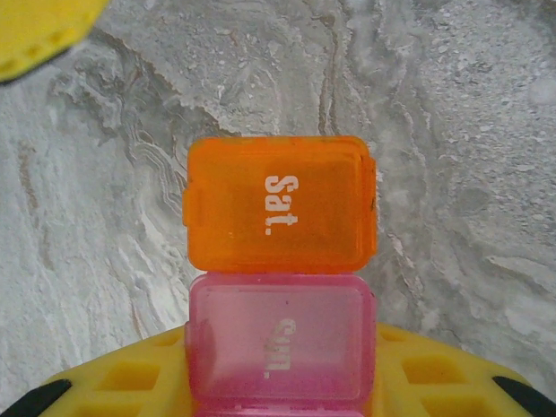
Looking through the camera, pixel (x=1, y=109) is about 30.9 cm away.
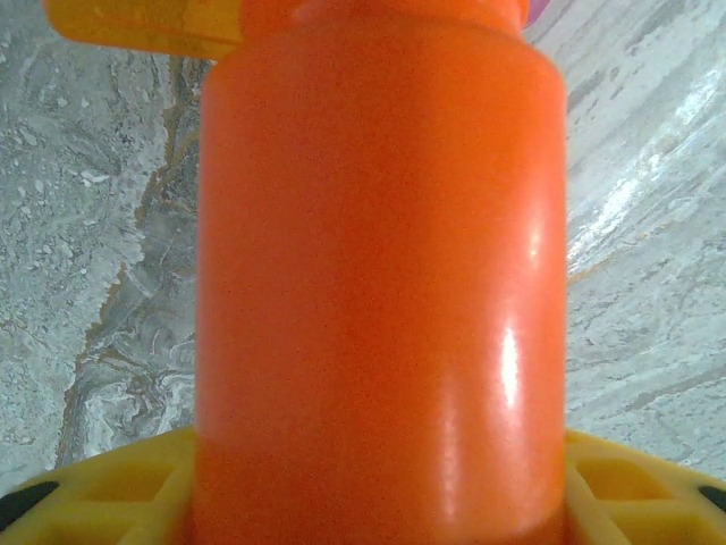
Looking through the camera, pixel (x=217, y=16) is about 6.9 cm away.
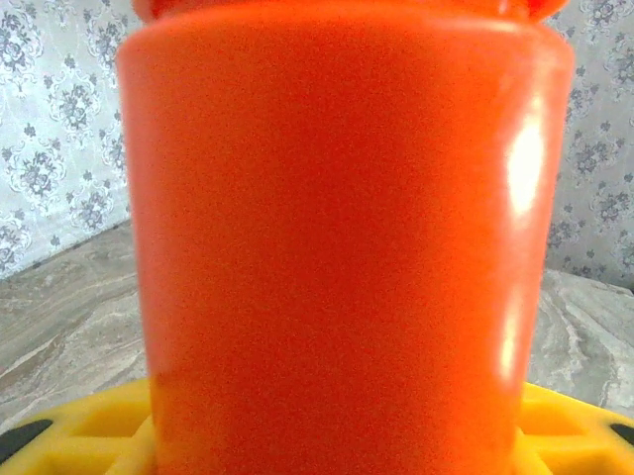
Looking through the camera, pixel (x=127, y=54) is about 4.7 cm away.
